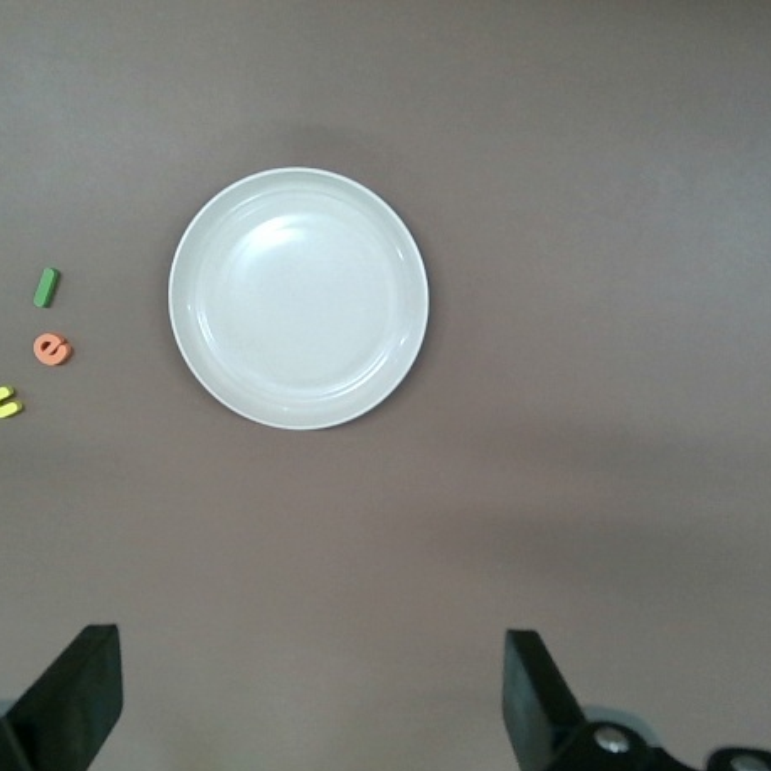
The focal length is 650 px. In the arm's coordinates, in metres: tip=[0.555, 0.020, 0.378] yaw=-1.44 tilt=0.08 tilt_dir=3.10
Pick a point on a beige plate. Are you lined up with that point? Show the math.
Beige plate: at (298, 298)
Spot straight below the gripper: (349, 390)
Offset right in the image: about -0.039 m
Offset up in the image: about 0.074 m
Image right, in the arm's axes = (cos(yaw), sin(yaw)) = (cos(-1.44), sin(-1.44)) = (0.130, -0.991)
Image up, in the arm's axes = (-sin(yaw), cos(yaw)) = (0.991, 0.130)
Move = offset right * image right + offset up * image up = -0.039 * (0.130, -0.991) + 0.074 * (0.991, 0.130) = (0.068, 0.048) m
Target = tip + move = (0.555, 0.020) + (0.068, 0.048) = (0.623, 0.068) m
Length of the move = sqrt(0.068^2 + 0.048^2) = 0.083 m
Lined up (within 0.02 m)? 0.083 >= 0.02, so no
